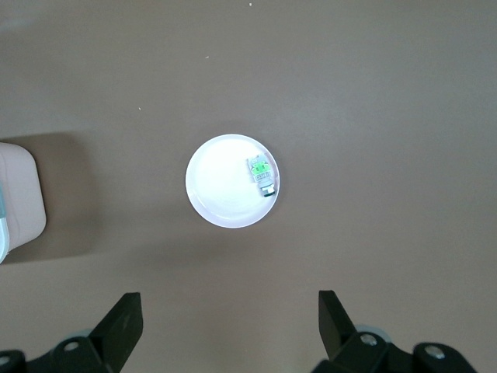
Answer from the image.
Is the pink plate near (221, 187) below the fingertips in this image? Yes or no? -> No.
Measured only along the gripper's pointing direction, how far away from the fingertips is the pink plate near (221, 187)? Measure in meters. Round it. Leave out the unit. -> 0.44
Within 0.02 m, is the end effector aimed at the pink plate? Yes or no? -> No.
